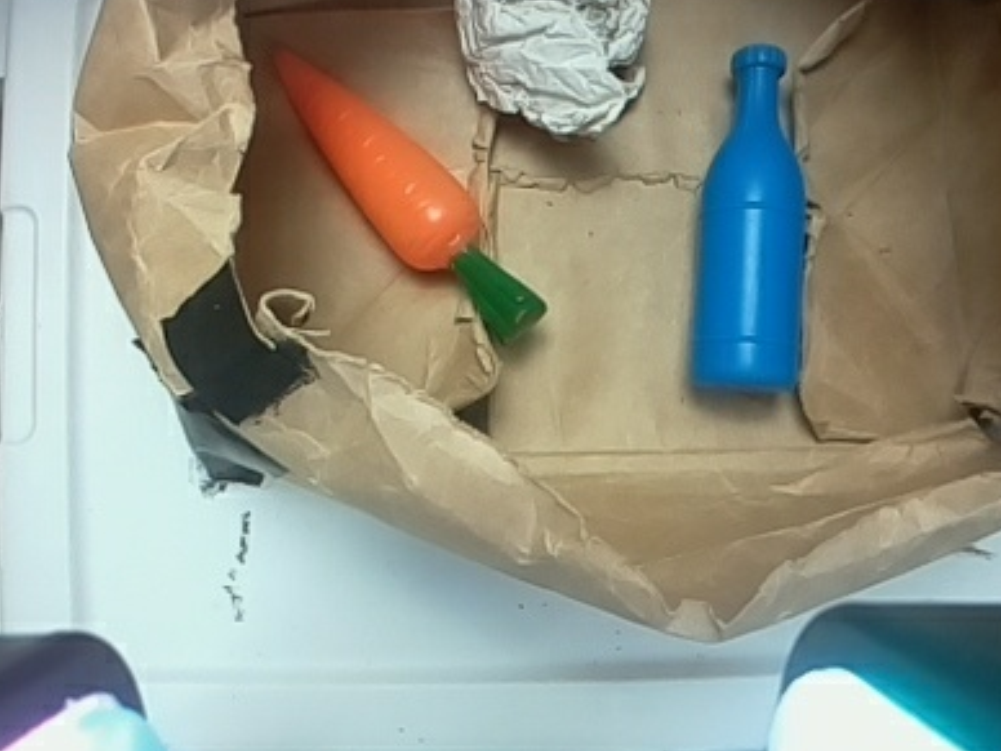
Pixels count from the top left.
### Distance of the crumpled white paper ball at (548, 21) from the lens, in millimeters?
Approximately 247 mm

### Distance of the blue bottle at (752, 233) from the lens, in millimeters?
Approximately 255 mm

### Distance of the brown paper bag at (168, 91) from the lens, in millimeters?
Approximately 188 mm

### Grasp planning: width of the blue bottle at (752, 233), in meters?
Approximately 0.03 m

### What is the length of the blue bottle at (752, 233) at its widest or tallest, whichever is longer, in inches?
Approximately 4 in

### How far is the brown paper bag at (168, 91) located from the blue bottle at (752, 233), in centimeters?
Approximately 17 cm

